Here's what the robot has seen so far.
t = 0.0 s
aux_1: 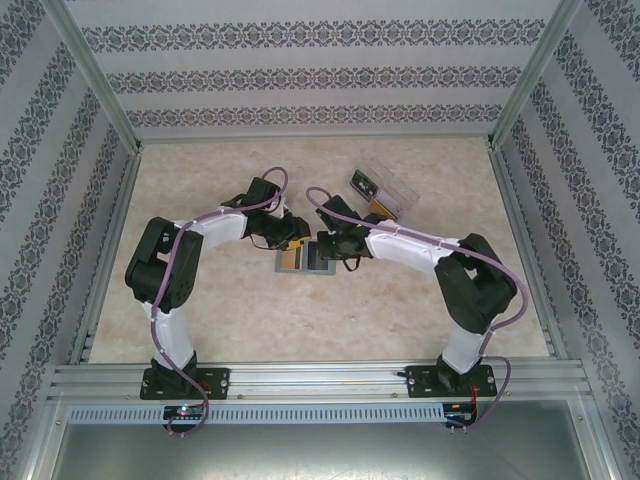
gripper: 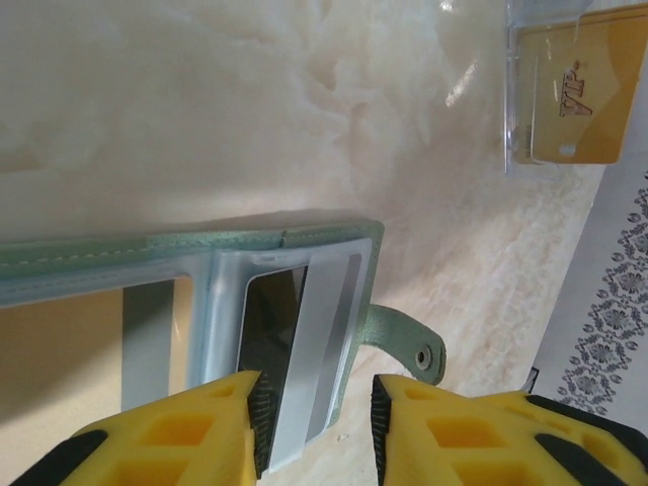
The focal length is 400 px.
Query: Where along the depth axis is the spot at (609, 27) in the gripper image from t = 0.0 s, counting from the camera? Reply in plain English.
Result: I'd say 18.3 cm.
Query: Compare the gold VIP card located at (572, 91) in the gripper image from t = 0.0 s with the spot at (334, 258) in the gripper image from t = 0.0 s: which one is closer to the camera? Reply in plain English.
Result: The spot at (334, 258) in the gripper image from t = 0.0 s is nearer the lens.
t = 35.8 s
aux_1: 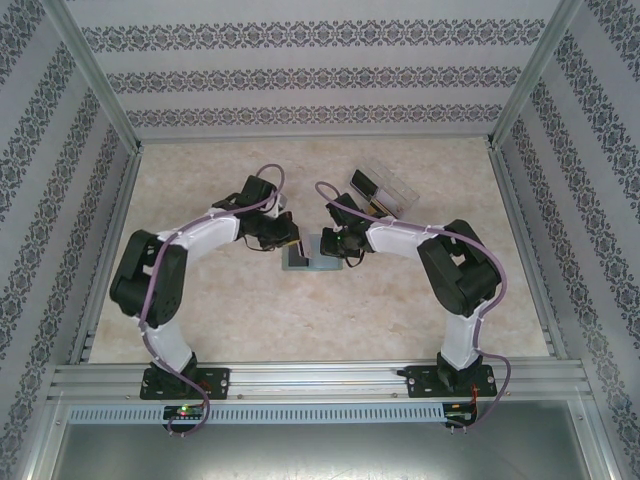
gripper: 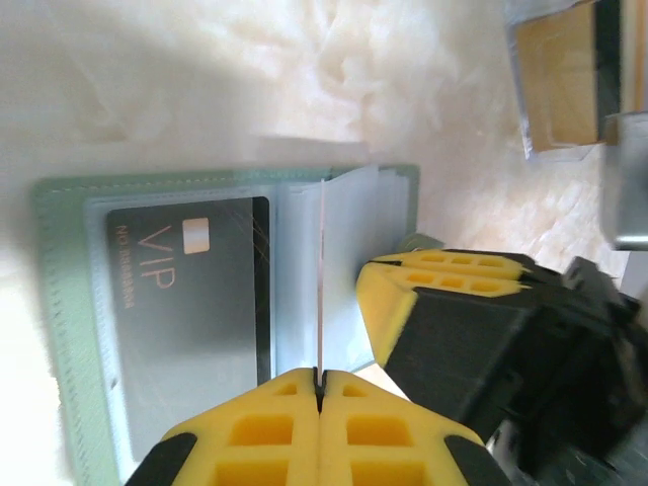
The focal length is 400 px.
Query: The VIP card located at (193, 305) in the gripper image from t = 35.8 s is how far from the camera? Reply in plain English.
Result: About 13.1 cm.
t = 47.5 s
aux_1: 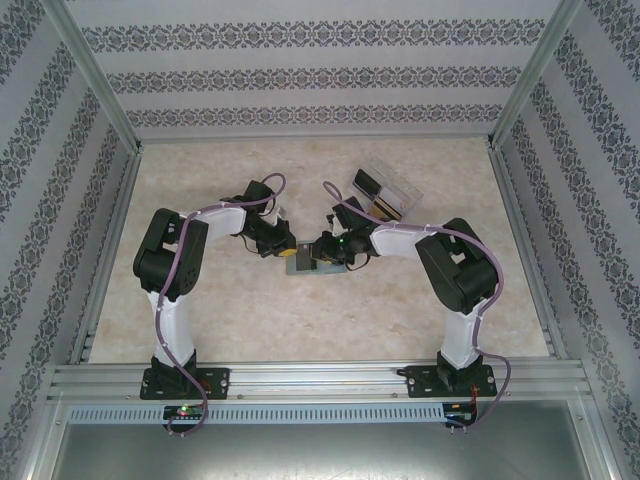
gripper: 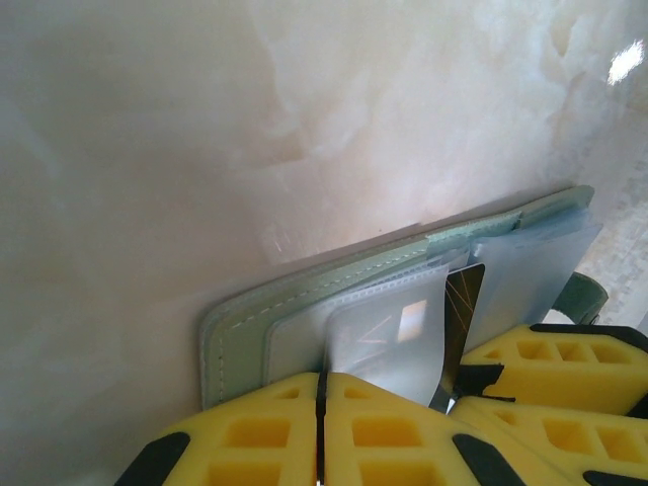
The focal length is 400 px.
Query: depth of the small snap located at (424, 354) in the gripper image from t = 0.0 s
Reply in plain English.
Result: Estimated at 16.3 cm.
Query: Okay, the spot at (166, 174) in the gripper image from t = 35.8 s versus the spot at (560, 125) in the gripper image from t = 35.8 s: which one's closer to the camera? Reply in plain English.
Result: The spot at (166, 174) in the gripper image from t = 35.8 s.
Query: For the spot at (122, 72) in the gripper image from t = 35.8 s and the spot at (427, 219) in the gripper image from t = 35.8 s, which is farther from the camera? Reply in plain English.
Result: The spot at (427, 219) in the gripper image from t = 35.8 s is further away.
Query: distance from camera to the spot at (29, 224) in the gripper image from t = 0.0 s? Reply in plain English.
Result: Estimated at 8.1 cm.
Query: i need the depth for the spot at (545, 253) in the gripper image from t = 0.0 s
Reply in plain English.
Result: Roughly 42.0 cm from the viewpoint.
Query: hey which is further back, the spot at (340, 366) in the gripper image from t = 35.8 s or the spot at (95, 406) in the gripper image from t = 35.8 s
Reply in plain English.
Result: That's the spot at (340, 366) in the gripper image from t = 35.8 s.
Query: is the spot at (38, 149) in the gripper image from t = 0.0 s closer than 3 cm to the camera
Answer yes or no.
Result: No
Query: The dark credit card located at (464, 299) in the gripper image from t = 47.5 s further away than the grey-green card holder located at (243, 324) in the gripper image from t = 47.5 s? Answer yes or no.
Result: Yes
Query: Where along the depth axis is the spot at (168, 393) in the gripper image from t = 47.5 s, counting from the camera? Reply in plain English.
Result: 7.1 cm.
